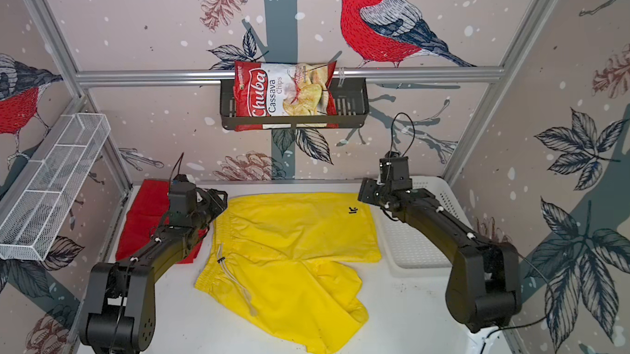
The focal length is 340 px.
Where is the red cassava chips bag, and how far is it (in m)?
(262, 90), 0.907 m
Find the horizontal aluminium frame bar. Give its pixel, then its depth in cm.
(415, 74), 96.0 cm
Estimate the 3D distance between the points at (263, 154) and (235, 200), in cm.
21.2
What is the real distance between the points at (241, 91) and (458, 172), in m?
0.85
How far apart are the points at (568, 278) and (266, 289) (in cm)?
71.7
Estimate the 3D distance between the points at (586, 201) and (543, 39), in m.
0.45
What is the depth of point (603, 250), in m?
0.68
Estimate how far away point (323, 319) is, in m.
0.88
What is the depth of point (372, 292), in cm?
95.3
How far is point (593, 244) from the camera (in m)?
0.71
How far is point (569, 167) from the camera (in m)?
0.76
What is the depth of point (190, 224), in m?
0.76
